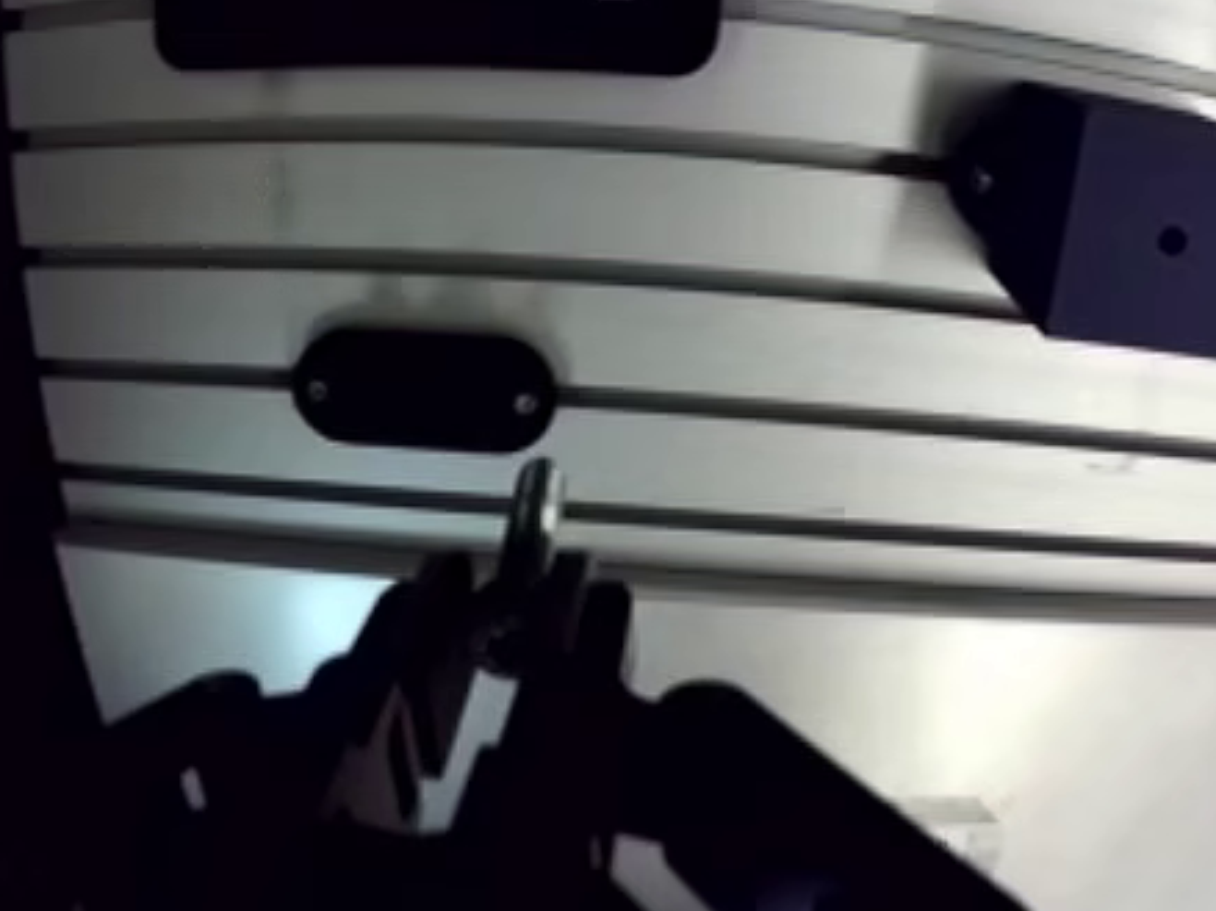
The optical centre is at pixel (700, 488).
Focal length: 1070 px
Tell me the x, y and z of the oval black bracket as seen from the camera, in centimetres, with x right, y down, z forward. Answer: [-10.5, -3.7, 38.4]
